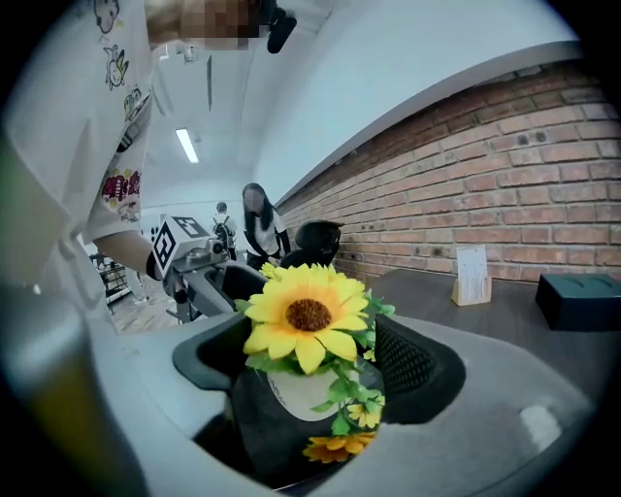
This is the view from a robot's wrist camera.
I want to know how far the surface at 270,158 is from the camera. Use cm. 187.0 centimeters
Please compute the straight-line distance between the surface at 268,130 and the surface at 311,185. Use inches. 59.6 inches
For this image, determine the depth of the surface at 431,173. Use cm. 44.3 centimeters
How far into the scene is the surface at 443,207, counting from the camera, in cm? 42.6 centimeters
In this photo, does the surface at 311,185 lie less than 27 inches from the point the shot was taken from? no
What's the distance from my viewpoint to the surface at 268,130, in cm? 186.8 centimeters
